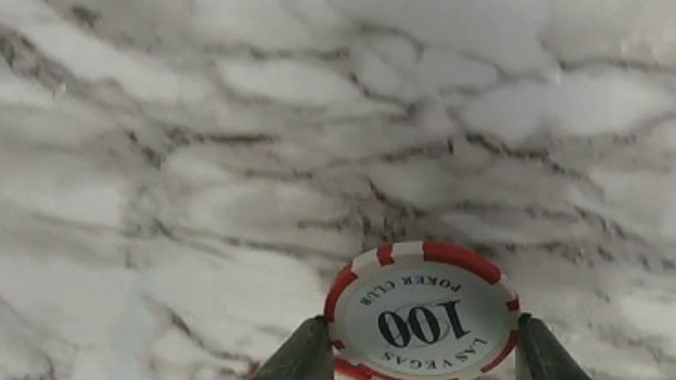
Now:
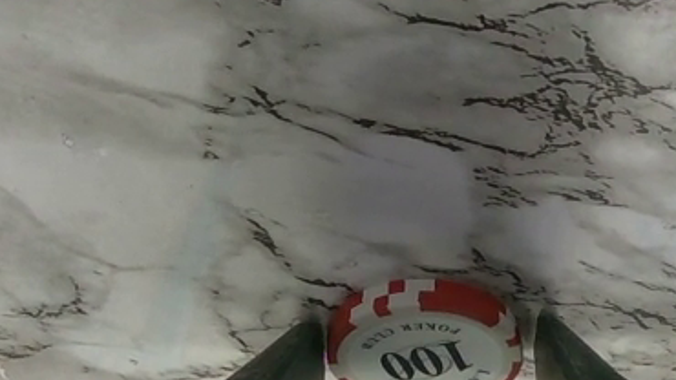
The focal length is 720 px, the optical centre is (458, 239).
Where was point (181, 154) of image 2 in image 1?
[111, 265]
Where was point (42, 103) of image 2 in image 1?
[14, 233]
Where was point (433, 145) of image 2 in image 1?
[285, 255]
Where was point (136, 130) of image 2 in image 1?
[78, 249]
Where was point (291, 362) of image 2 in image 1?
on the gripper
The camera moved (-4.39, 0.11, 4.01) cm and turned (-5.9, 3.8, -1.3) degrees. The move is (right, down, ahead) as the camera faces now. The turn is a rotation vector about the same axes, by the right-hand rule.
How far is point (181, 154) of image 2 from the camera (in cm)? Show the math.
Match in image 1: (111, 265)
Lens distortion: small
Without the rotation = (111, 265) rotated by (5.9, -3.8, 1.3) degrees = (50, 182)
Shift in x = 50 − 181 = -131 px
Pixels from centre = 50 − 458 = -408 px
Depth = (focal length × move right − pixels from centre × move ahead) / shift = (720 × (-4.39) − (-408) × 4.01) / (-131) = (-3160.8 − (-1636.08)) / (-131) = -1524.72 / (-131) = 11.6 cm
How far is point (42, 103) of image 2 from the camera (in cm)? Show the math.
Match in image 1: (14, 233)
Lens distortion: small
Without the rotation = (14, 233) rotated by (5.9, -3.8, 1.3) degrees = (-57, 145)
Shift in x = -57 − 42 = -99 px
Pixels from centre = -57 − 458 = -515 px
Depth = (focal length × move right − pixels from centre × move ahead) / shift = (720 × (-4.39) − (-515) × 4.01) / (-99) = (-3160.8 − (-2065.15)) / (-99) = -1095.65 / (-99) = 11.1 cm
